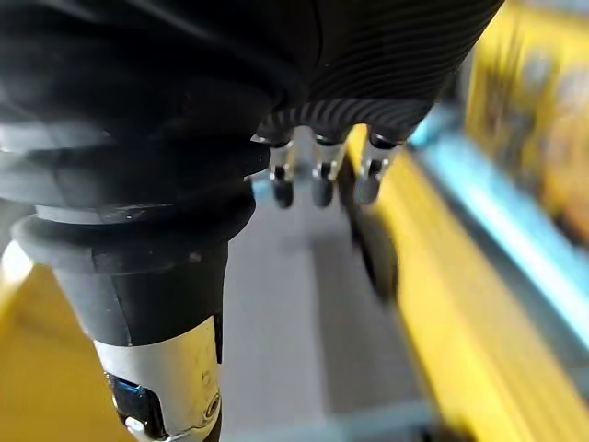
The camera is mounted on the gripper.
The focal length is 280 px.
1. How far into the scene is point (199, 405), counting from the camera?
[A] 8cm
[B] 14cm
[A]
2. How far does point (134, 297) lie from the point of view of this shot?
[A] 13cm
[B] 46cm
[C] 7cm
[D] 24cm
[C]
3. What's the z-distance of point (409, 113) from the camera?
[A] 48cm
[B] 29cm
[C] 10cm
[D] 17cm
[C]
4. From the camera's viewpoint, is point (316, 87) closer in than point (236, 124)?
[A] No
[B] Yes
[A]
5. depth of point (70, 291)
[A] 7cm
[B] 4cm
[A]
